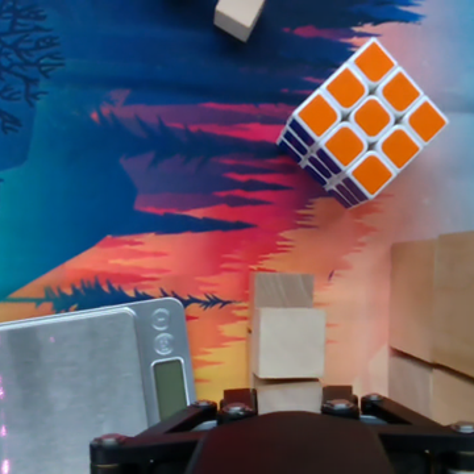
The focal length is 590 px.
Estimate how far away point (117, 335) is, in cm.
29.7
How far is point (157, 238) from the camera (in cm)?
31.5
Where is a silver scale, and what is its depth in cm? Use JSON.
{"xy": [37, 383], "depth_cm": 28.9}
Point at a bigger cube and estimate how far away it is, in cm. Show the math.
Position in the image: (368, 120)
Endpoints: (312, 177), (410, 79)
Apparent size = sqrt((410 - 312)^2 + (177 - 79)^2) = 139 px
Actual size: about 7.1 cm
Depth = focal length * actual size / apparent size = 590 * 7.1 / 139 = 30.1 cm
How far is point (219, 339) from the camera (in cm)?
31.9
